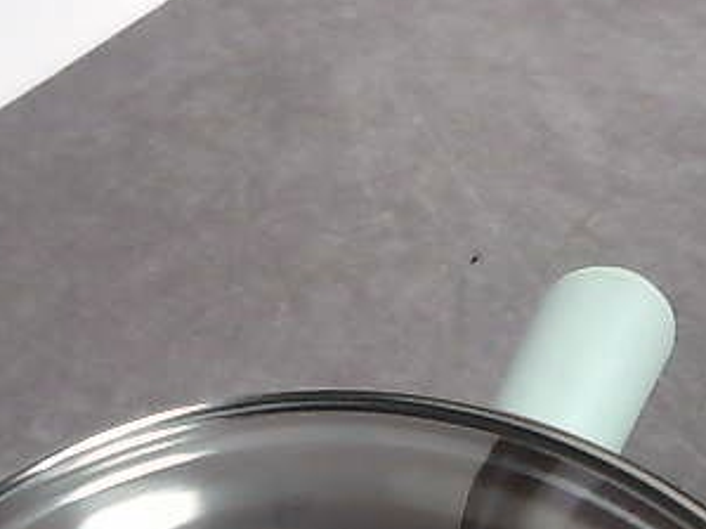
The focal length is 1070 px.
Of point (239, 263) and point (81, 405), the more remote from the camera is point (239, 263).
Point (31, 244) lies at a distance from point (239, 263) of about 9.9 centimetres.
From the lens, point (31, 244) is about 48.4 centimetres away.
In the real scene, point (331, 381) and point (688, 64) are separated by 28.3 centimetres, point to point.
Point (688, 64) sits 57.2 centimetres from the camera.
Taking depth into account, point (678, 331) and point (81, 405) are 22.9 centimetres apart.
